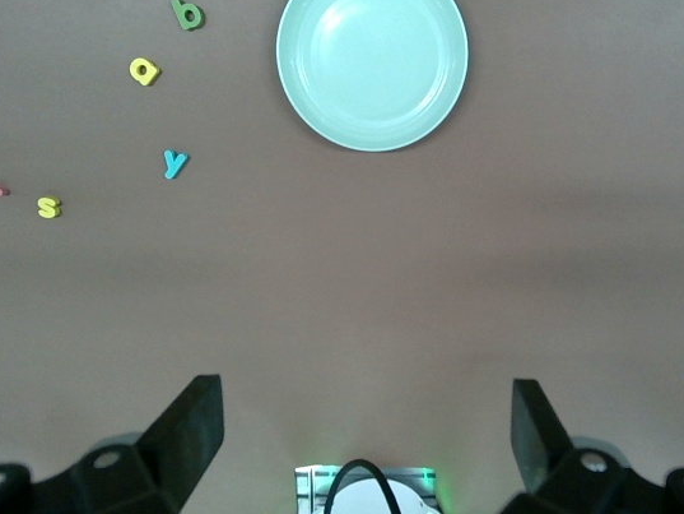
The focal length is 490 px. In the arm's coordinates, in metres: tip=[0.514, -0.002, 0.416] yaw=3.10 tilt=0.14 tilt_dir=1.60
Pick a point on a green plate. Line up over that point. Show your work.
Green plate: at (372, 52)
Going straight down, the gripper lands at: (387, 170)
Offset right in the picture ≈ -0.012 m
Offset up in the picture ≈ 0.130 m
Picture right, in the arm's axes = (cos(yaw), sin(yaw)) = (cos(3.10), sin(3.10)) = (-0.999, 0.042)
Picture up, in the arm's axes = (-sin(yaw), cos(yaw)) = (-0.042, -0.999)
Move = offset right × picture right + offset up × picture up = -0.012 × (-0.999, 0.042) + 0.130 × (-0.042, -0.999) = (0.007, -0.130) m
Goal = tip + move = (0.514, -0.002) + (0.007, -0.130) = (0.521, -0.132) m
Length of the move = √(0.007² + (-0.130)²) = 0.130 m
Lined up to begin with (within 0.02 m)? 0.130 ≥ 0.02, so no
